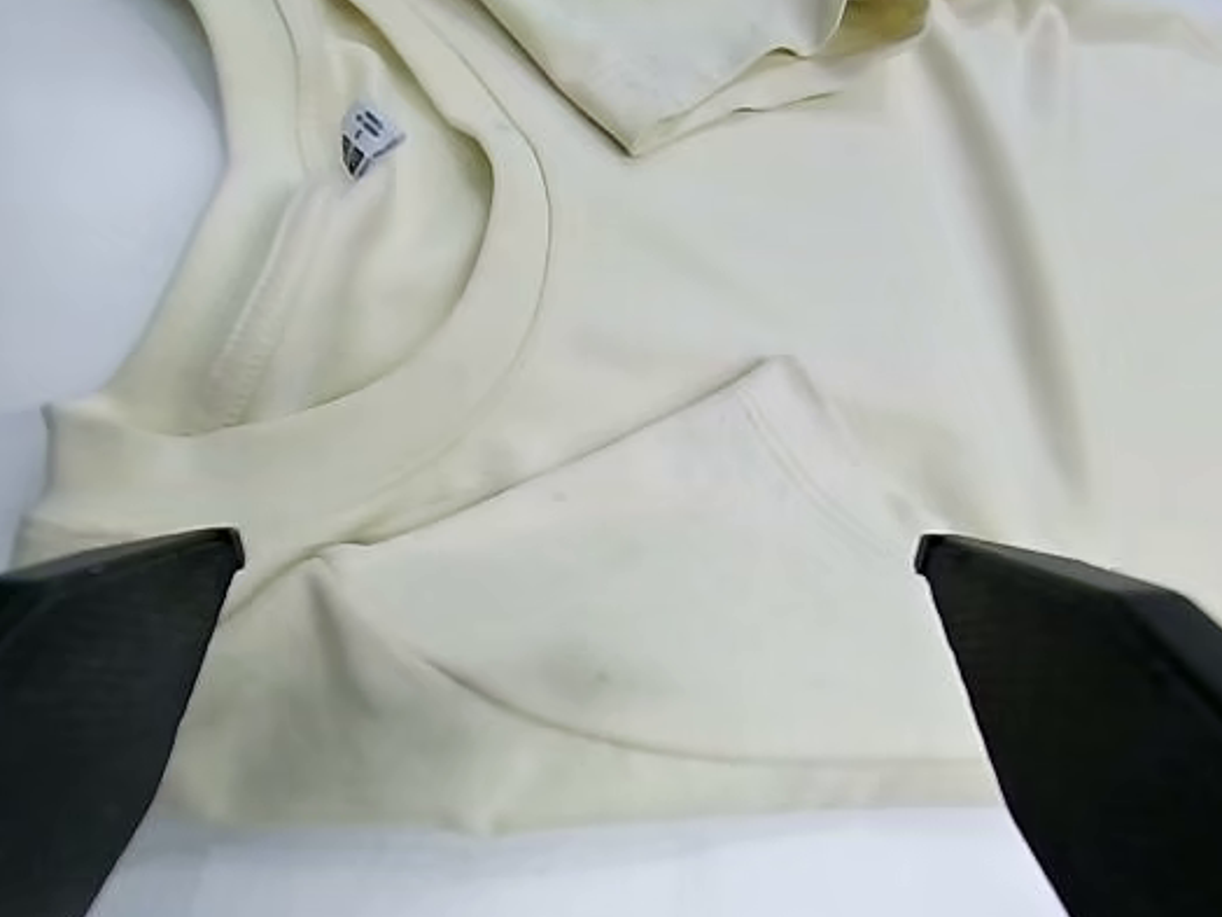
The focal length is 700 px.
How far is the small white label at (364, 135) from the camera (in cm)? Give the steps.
Real span: about 1.6 cm
Edges: (344, 157), (383, 117)
Span in pixels = sqrt((383 - 344)^2 + (157 - 117)^2) = 56 px
Distance from the camera = focal length * real span / span in pixels = 700 * 1.6 / 56 = 20.0 cm
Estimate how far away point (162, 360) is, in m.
0.17
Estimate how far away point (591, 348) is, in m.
0.20
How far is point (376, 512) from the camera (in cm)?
16.6
